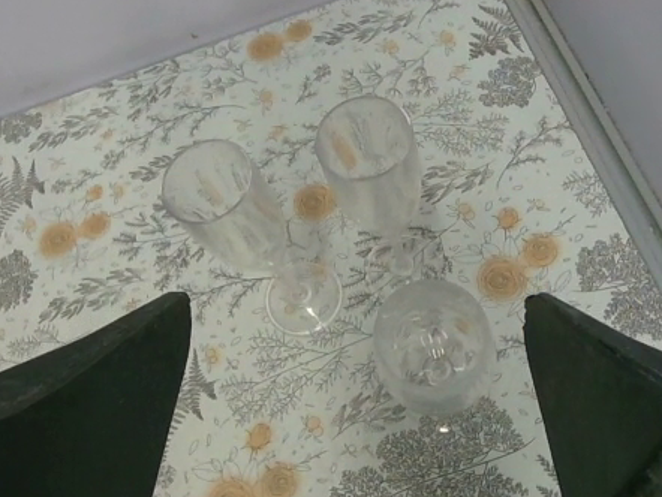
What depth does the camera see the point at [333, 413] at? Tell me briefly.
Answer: Estimated at 46.9 centimeters.
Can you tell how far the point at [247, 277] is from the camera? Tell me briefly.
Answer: It's roughly 53.2 centimeters from the lens.
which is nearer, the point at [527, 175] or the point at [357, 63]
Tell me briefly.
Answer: It looks like the point at [527, 175] is nearer.
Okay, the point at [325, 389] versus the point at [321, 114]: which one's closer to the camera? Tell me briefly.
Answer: That's the point at [325, 389].
